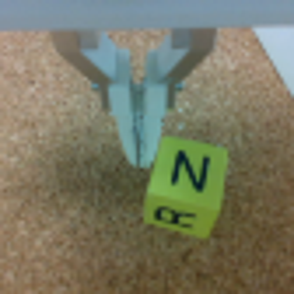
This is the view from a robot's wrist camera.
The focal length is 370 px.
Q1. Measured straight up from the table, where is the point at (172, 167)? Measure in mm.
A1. about 33 millimetres

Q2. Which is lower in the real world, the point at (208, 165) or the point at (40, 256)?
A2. the point at (40, 256)

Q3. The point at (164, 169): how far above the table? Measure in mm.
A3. about 33 millimetres

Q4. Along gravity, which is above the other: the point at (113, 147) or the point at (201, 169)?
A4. the point at (201, 169)

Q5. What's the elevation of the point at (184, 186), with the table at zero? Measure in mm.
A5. about 33 millimetres

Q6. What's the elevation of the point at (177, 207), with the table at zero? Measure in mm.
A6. about 25 millimetres

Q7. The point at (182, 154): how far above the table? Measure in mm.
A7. about 34 millimetres

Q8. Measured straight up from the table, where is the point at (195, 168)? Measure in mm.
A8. about 33 millimetres

